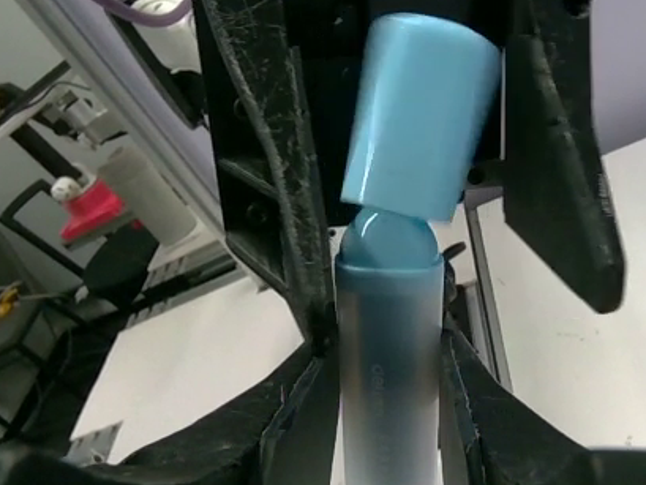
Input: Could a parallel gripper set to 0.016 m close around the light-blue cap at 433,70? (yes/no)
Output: no
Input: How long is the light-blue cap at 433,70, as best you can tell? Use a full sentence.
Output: The length of the light-blue cap at 433,70 is about 0.040 m.
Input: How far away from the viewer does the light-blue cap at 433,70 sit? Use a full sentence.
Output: The light-blue cap at 433,70 sits 0.124 m from the camera.
